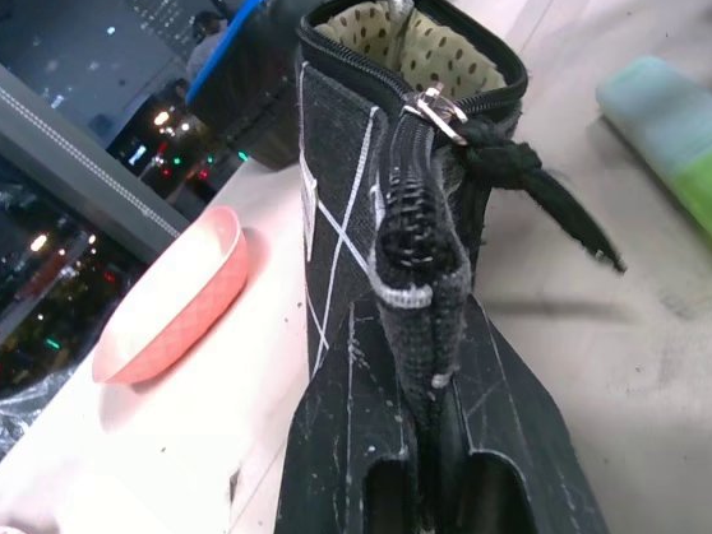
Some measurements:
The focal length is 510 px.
### I'd like the distance from the camera to pixel (241,172). Report lengths in inches.
It's about 24.0 inches away.

### Taking pixel (254,514) as the reference, how far behind it is pixel (240,395) in depth, in inches?
It's 2.6 inches deeper.

### From this vantage point, how far off is pixel (549,316), in inches?
Approximately 6.0 inches.

### Is pixel (518,114) nearer to the camera than pixel (591,194), or the other way round?
Pixel (518,114), by the look of it.

### How much distance separates the camera from pixel (126,529), in inches?
About 9.4 inches from the camera.

